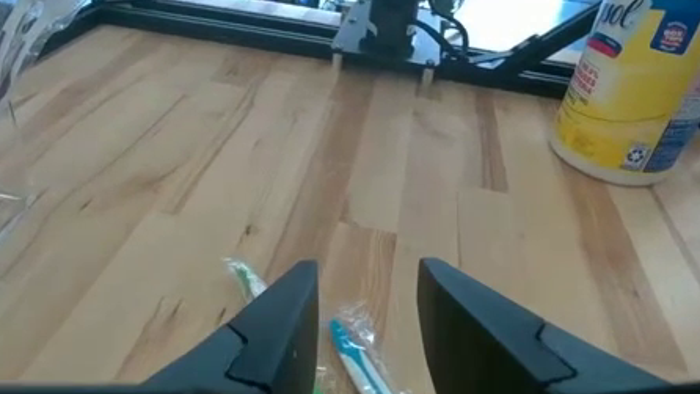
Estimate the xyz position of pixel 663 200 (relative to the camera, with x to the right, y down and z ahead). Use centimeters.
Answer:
(26.7, 0.3, 44.4)

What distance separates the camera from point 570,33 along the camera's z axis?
0.553 m

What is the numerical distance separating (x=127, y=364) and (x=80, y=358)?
0.081 feet

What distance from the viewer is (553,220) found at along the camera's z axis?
402 mm

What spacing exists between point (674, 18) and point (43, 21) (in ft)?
1.376

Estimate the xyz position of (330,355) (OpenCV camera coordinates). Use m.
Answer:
(-0.011, 0.087, 0.279)

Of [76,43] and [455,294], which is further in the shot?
[76,43]

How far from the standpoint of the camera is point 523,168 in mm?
458

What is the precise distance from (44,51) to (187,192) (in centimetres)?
30.9

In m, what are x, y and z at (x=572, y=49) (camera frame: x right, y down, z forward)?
(0.261, -0.174, 0.607)

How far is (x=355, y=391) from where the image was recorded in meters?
0.264

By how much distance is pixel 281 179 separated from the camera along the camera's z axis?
1.316 feet

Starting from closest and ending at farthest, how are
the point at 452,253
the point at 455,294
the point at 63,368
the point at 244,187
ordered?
the point at 455,294 < the point at 63,368 < the point at 452,253 < the point at 244,187

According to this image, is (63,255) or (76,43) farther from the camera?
(76,43)

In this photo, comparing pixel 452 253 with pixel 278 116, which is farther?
pixel 278 116

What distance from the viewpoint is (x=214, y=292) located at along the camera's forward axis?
301mm

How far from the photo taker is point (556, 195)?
1.415 feet

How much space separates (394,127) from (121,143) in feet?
0.806

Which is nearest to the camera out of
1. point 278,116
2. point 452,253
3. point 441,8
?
point 452,253

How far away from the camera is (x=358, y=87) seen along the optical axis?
0.556 meters

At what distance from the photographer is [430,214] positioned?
0.389 metres

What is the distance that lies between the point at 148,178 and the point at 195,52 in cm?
25.3

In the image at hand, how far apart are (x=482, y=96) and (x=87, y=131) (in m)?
0.406
